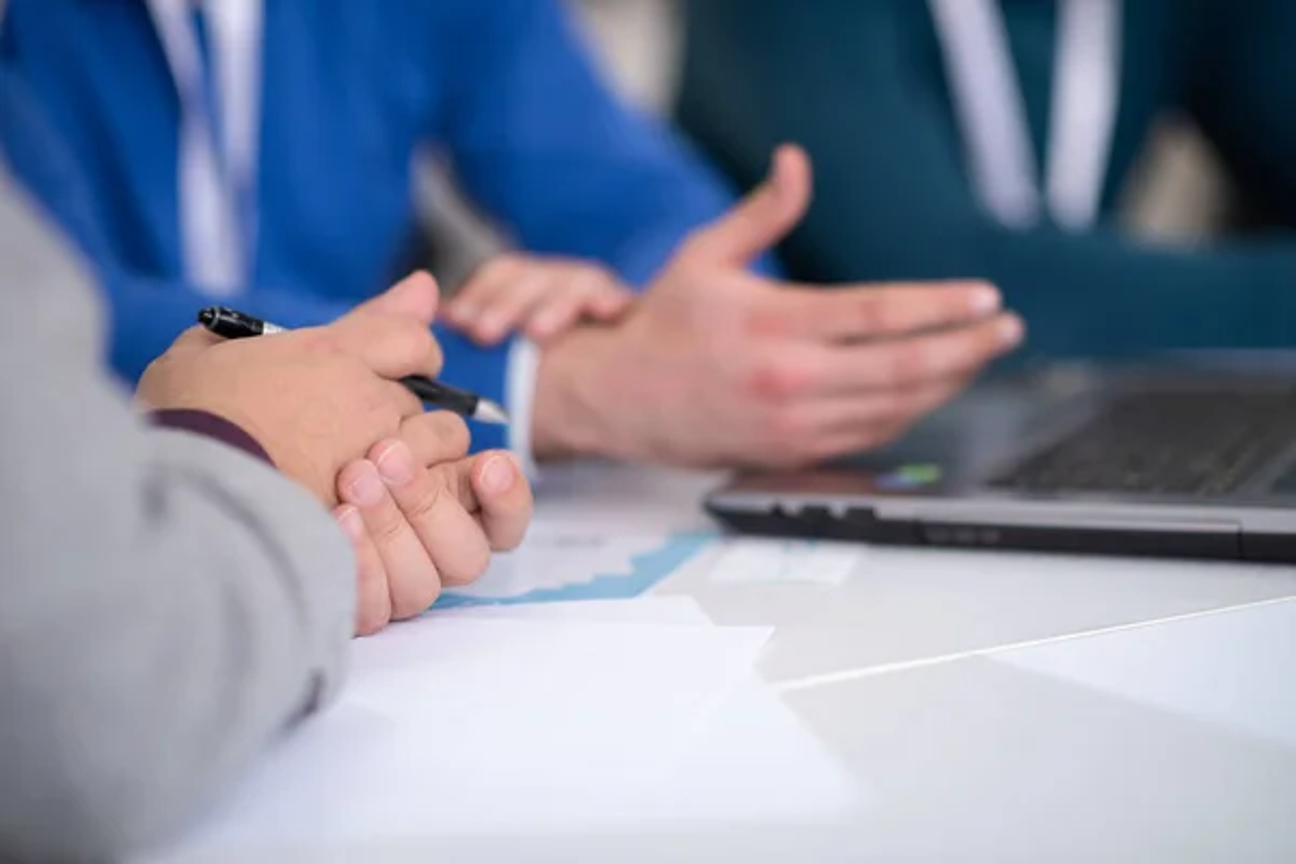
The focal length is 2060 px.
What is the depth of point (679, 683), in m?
0.67
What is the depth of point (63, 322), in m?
0.58
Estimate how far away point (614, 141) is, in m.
1.31
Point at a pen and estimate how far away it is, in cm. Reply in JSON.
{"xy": [411, 383], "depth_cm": 76.9}
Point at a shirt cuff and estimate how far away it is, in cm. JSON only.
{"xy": [521, 402], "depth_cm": 97.1}
